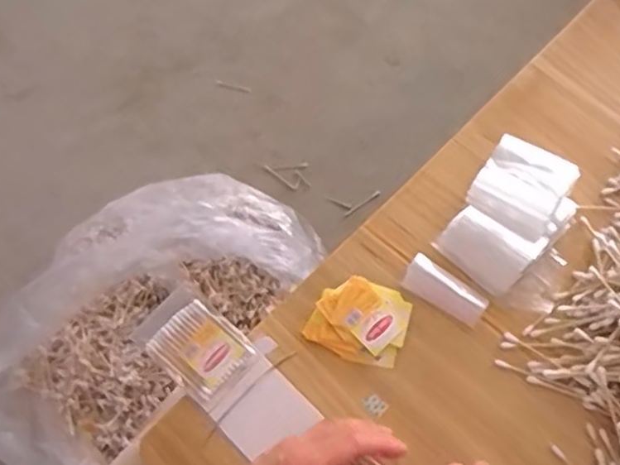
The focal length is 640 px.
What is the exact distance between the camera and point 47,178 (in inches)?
50.38

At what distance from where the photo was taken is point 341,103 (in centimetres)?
116.7

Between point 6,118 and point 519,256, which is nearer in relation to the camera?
point 519,256

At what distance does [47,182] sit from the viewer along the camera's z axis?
1.28m

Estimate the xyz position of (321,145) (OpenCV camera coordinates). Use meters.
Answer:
(0.020, -0.154, 1.134)

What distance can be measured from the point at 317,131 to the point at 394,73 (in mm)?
193

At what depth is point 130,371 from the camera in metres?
0.86

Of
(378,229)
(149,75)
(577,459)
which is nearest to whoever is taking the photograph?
(577,459)

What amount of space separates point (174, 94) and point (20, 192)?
0.38 m

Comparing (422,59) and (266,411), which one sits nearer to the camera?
(266,411)

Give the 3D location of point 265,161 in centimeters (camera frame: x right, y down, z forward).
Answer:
(-7.7, -12.2, 110.3)

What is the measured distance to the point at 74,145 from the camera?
1.27 meters

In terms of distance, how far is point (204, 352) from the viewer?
50.0 centimetres

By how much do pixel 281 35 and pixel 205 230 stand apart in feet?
1.70

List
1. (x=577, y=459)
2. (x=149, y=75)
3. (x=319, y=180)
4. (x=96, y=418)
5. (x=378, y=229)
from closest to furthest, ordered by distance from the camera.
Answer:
(x=577, y=459)
(x=378, y=229)
(x=96, y=418)
(x=319, y=180)
(x=149, y=75)

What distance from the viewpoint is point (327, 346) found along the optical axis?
501 mm

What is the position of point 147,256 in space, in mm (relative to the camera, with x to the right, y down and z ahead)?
(-222, 33, 874)

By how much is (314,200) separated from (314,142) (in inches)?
4.25

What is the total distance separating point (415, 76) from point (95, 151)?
0.64 m

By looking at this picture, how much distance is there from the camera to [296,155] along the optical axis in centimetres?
111.9

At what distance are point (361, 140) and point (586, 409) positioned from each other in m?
0.75

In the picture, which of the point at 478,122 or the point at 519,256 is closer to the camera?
the point at 519,256

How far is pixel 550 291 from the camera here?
0.51 meters
